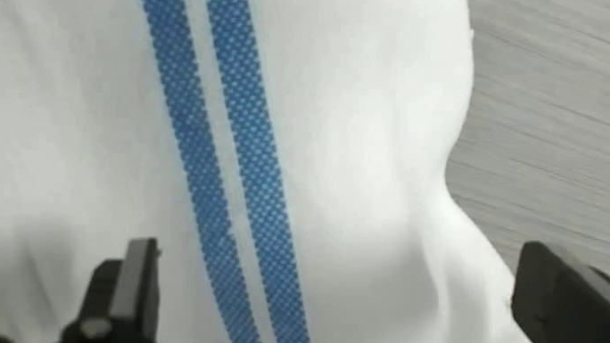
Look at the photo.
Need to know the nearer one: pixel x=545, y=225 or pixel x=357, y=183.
pixel x=357, y=183

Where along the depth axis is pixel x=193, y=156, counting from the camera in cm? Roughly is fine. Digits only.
17

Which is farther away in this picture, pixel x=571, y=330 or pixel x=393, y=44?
pixel x=393, y=44

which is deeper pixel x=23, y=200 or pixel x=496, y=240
pixel x=496, y=240

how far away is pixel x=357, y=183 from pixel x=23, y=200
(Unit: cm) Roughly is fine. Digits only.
9

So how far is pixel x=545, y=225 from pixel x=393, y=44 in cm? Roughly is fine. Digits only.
11

